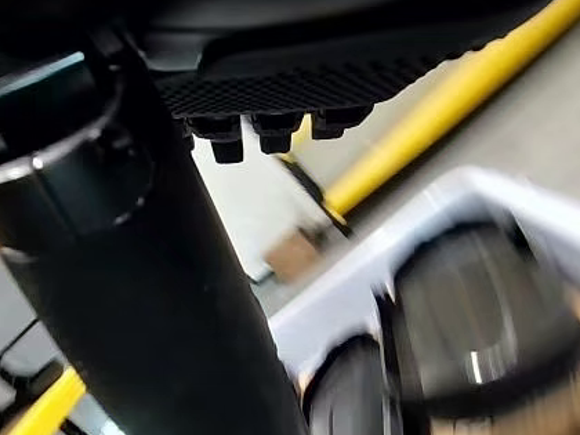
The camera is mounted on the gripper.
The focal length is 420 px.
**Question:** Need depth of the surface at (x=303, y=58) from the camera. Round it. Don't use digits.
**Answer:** six centimetres

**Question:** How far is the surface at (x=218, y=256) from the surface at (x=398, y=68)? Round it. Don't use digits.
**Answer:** four centimetres

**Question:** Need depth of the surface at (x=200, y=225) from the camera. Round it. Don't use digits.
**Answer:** six centimetres

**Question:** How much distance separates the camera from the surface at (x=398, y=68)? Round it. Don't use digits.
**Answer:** seven centimetres

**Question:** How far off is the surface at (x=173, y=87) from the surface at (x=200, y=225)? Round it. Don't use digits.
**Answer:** two centimetres

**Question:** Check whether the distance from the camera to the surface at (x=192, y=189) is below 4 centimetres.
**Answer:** no

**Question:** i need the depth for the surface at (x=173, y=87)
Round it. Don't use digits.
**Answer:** seven centimetres

